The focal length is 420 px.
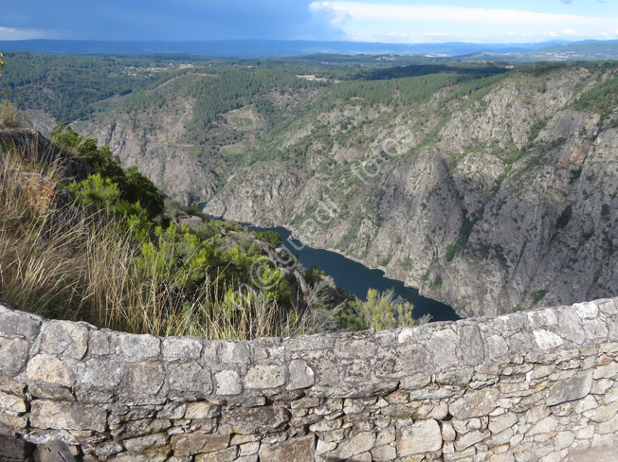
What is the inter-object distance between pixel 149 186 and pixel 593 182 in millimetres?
71026

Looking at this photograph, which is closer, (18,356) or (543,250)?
(18,356)

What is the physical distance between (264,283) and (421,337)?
3.89m

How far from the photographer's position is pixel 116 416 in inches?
88.9

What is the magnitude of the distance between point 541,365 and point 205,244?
4.56m

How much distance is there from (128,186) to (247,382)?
856 centimetres

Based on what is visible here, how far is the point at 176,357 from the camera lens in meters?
2.37

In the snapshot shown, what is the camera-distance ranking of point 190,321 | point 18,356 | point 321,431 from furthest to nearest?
point 190,321, point 321,431, point 18,356

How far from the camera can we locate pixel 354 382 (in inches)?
101

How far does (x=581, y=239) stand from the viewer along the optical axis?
62.0 metres

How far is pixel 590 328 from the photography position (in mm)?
3136

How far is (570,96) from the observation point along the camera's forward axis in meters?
76.1

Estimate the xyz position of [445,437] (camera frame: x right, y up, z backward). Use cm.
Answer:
(98, -148, -296)

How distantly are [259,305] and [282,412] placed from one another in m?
1.56

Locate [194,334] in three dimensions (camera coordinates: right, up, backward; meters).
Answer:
(-0.87, -0.80, -3.23)

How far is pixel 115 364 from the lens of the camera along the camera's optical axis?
2.25 metres

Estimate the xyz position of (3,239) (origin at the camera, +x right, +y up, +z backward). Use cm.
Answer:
(-234, -7, -327)

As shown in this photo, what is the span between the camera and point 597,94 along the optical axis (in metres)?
72.3

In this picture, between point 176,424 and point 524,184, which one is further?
point 524,184

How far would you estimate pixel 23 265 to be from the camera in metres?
3.06

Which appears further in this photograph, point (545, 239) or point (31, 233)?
point (545, 239)

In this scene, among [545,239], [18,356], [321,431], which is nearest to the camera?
[18,356]

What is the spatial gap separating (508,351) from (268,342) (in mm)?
1677
